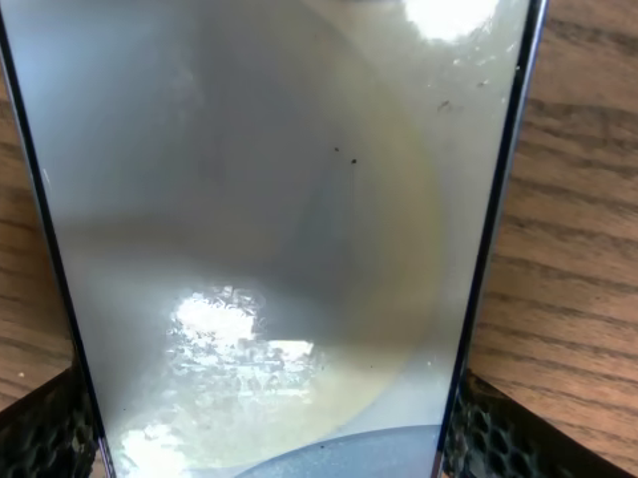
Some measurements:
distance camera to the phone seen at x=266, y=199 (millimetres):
72
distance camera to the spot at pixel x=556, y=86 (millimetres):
74
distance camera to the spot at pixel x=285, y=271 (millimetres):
77
